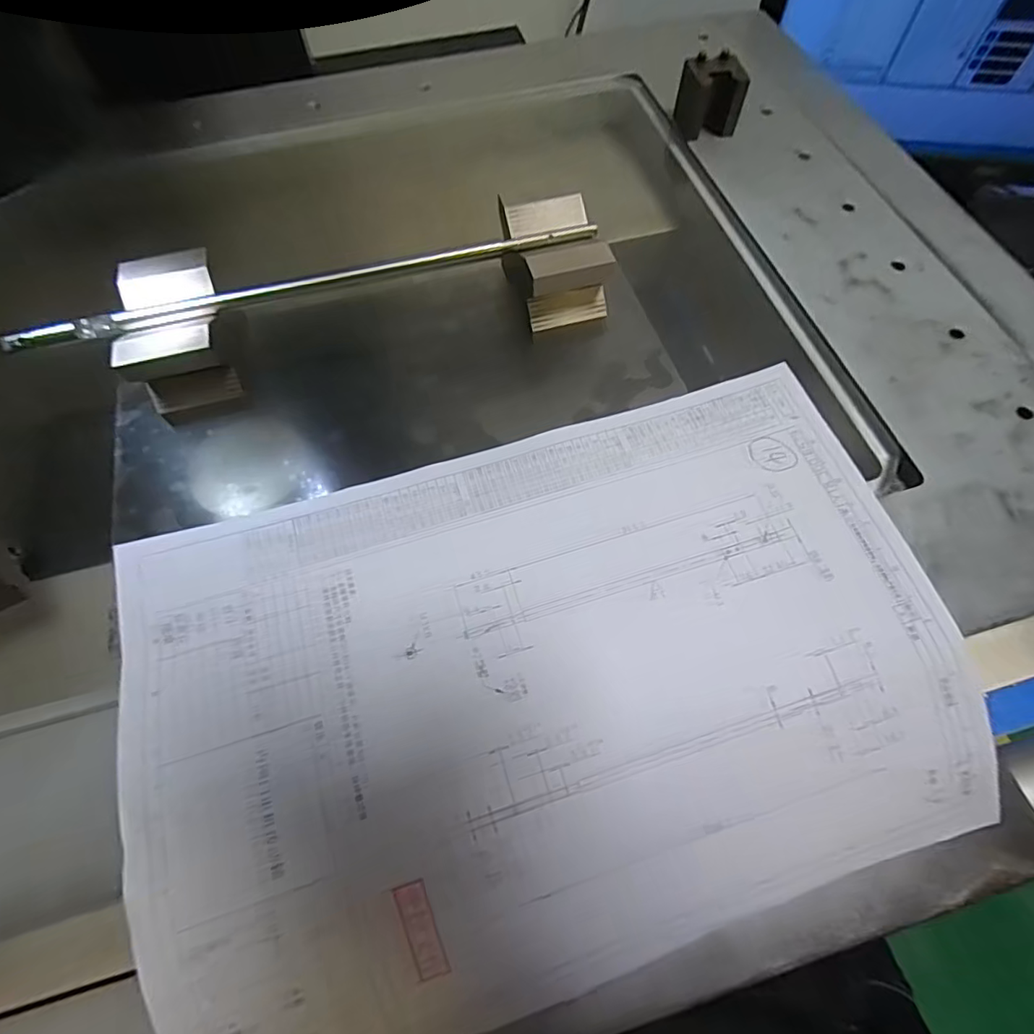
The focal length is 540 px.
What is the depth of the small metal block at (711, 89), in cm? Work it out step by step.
Opposite edges: (720, 50), (720, 137)
True size ≈ 5.3 cm
Size in pixels = 137 − 50 = 87 px
Distance = focal length × true size / size in pixels = 540 × 5.3 / 87 = 32.9 cm
